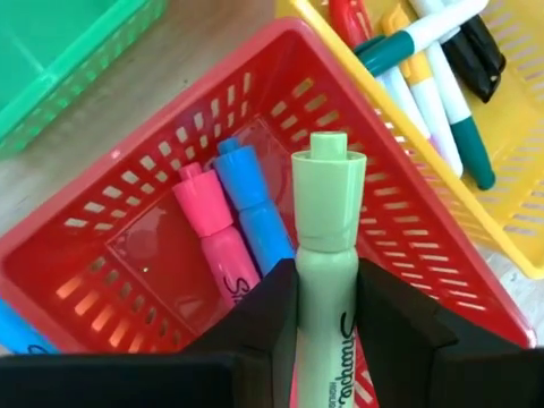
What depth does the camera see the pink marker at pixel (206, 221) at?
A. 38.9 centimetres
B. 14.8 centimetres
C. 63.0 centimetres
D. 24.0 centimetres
B
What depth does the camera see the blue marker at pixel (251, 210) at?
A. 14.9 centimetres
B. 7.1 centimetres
A
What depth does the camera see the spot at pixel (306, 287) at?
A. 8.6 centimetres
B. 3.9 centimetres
A
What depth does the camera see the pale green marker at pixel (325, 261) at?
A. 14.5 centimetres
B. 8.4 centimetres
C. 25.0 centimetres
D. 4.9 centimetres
B
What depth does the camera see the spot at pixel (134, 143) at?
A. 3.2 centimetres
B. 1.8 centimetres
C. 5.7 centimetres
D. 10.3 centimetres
D
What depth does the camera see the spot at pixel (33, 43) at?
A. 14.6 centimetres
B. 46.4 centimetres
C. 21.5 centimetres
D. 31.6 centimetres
A
